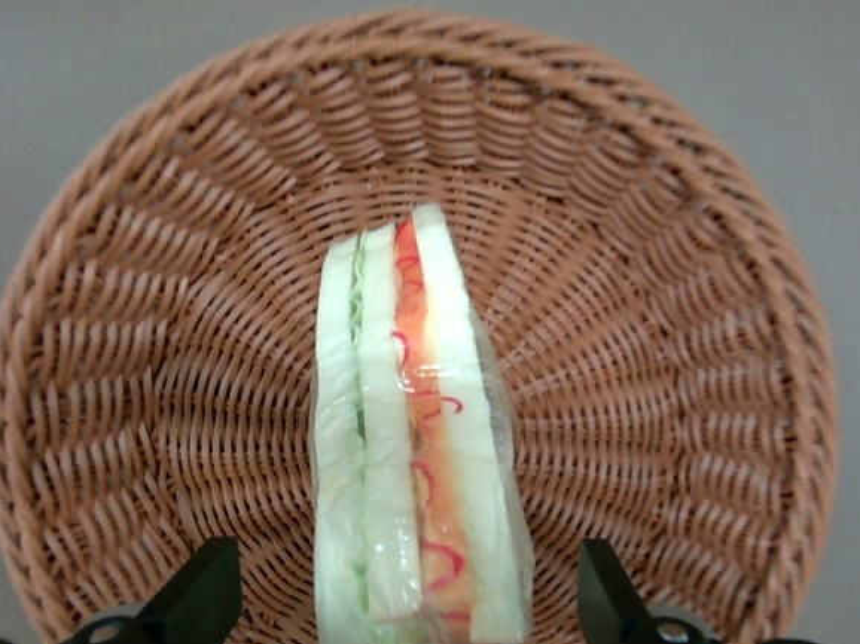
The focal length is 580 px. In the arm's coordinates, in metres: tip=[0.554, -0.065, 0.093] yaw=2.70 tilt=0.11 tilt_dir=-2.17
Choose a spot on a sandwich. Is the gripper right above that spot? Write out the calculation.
Sandwich: pixel (411, 446)
Spot straight below the gripper: (413, 549)
Gap right in the picture ≈ 0.001 m
Gap up in the picture ≈ 0.033 m
Picture right, in the arm's axes = (cos(yaw), sin(yaw)) = (cos(2.70), sin(2.70)) = (-0.904, 0.427)
Picture up, in the arm's axes = (-sin(yaw), cos(yaw)) = (-0.427, -0.904)
Move = gap right × picture right + gap up × picture up = 0.001 × (-0.904, 0.427) + 0.033 × (-0.427, -0.904) = (-0.015, -0.029) m
New position = tip + move = (0.554, -0.065) + (-0.015, -0.029) = (0.539, -0.094) m
Length of the move = √((-0.015)² + (-0.029)²) = 0.033 m
Lined up (within 0.02 m)? 0.033 ≥ 0.02, so no
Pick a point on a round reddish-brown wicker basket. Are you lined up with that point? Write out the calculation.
Round reddish-brown wicker basket: pixel (676, 342)
Spot straight below the gripper: (413, 549)
Gap right in the picture ≈ 0.103 m
Gap up in the picture ≈ 0.055 m
Picture right, in the arm's axes = (cos(yaw), sin(yaw)) = (cos(2.70), sin(2.70)) = (-0.904, 0.427)
Picture up, in the arm's axes = (-sin(yaw), cos(yaw)) = (-0.427, -0.904)
Move = gap right × picture right + gap up × picture up = 0.103 × (-0.904, 0.427) + 0.055 × (-0.427, -0.904) = (-0.117, -0.006) m
New position = tip + move = (0.554, -0.065) + (-0.117, -0.006) = (0.437, -0.071) m
Length of the move = √((-0.117)² + (-0.006)²) = 0.117 m
Lined up (within 0.02 m)? 0.117 ≥ 0.02, so no
